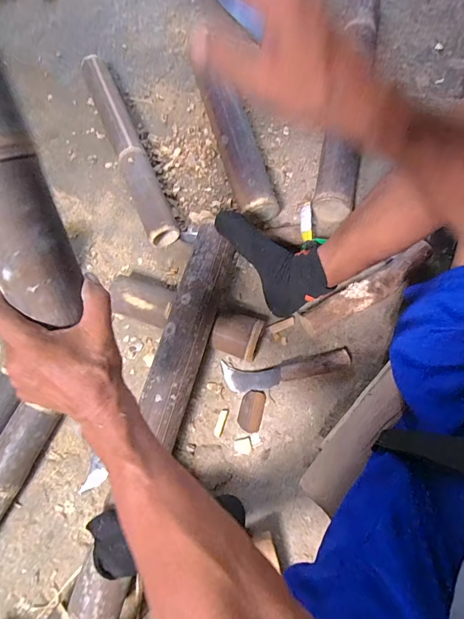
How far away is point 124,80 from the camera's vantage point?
0.877 m

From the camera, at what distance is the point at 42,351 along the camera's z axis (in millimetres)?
292

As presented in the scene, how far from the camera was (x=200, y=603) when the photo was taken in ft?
0.744

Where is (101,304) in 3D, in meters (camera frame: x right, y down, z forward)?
(-0.122, -0.004, 0.320)

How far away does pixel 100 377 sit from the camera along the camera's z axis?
0.310 metres

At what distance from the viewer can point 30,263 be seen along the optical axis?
278mm

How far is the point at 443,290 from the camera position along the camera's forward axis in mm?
423

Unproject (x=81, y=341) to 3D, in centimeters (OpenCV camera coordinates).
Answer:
(-13.4, 2.8, 30.6)

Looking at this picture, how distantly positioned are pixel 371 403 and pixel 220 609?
363 millimetres

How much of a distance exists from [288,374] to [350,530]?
0.290 metres

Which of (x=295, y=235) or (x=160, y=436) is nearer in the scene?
(x=160, y=436)

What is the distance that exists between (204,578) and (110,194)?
0.764 meters

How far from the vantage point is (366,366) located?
0.655 meters

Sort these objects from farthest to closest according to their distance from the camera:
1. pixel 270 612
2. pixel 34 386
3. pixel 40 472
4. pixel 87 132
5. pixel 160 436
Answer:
pixel 87 132 > pixel 40 472 > pixel 160 436 > pixel 34 386 > pixel 270 612

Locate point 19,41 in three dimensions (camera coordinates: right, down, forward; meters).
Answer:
(-0.561, -0.709, 0.907)

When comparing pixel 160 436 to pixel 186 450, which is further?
pixel 186 450

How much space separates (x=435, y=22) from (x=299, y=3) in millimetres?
363

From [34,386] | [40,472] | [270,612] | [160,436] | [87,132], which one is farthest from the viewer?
[87,132]

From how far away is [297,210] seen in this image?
764mm

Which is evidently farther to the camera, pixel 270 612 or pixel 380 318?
pixel 380 318

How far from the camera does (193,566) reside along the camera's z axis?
240 millimetres

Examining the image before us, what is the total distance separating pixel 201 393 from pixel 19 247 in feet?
1.516

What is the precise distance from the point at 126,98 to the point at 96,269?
46.6 centimetres
